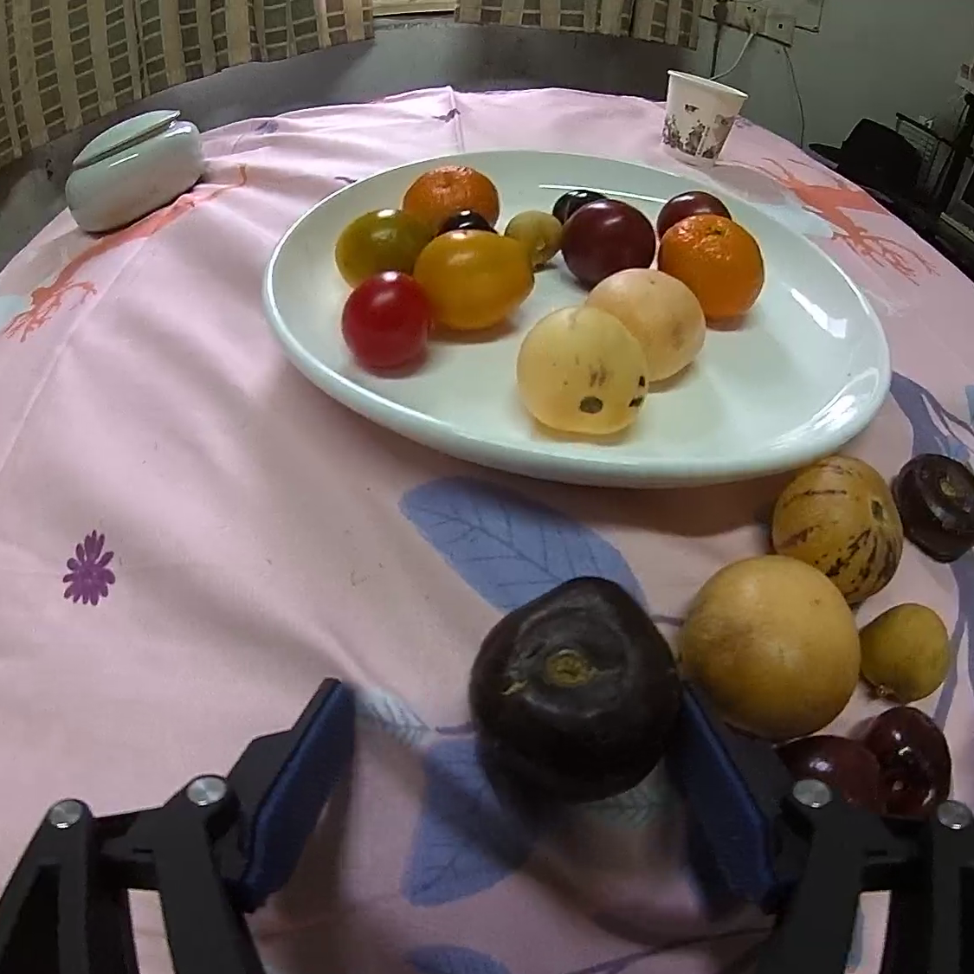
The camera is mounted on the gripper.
Input: Direction in the image for moving the white plate at (784, 404) to the dark purple fruit at (575, 688)? Answer up or down.
Output: down
Input: hey, quick one: if someone slid the white plate at (784, 404) over to the dark purple fruit at (575, 688), would it be getting closer to the camera or farther from it?
Output: closer
Input: Suppose the fingers open to 3.2 cm. Is the dark purple fruit at (575, 688) too wide to slip between them?
Output: yes
Input: Pretend the robot grabs the dark purple fruit at (575, 688) and brings it to the white plate at (784, 404). Does the gripper carry it left or right in the frame?
Output: right
